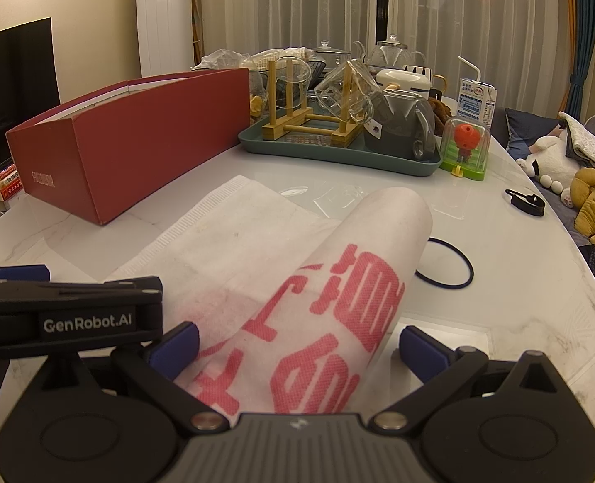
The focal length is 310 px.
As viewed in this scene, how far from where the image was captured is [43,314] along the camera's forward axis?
6.1cm

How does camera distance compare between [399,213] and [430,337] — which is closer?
[430,337]

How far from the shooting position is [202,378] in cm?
11.7

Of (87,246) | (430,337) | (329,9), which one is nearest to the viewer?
(430,337)

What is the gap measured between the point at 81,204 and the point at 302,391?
27.7 cm

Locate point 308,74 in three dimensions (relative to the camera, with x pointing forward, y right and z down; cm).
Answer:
(40.6, 1.6, -24.4)

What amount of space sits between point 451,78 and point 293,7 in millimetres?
1166

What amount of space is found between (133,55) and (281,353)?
7.992 ft

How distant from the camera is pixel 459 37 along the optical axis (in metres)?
1.486

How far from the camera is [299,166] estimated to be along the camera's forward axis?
1.152ft

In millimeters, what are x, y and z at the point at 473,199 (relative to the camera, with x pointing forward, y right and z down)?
(304, 195, -50)

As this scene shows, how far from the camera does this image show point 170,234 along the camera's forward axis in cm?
21.7

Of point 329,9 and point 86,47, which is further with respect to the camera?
point 329,9

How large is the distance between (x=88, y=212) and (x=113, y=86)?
35.4 centimetres

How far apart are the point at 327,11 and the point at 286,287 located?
7.172ft

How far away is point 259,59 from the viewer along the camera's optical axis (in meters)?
0.557

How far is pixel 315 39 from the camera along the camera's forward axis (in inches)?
71.89

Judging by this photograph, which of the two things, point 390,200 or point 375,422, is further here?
point 390,200

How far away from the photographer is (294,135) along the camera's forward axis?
436 mm

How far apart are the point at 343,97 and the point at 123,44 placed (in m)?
2.154

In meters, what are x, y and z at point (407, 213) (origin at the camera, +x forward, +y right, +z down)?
(0.177, 0.066, -0.017)

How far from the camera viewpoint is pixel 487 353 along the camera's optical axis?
0.148m

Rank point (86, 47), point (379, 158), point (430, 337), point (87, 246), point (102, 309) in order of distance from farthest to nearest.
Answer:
point (86, 47), point (379, 158), point (87, 246), point (430, 337), point (102, 309)
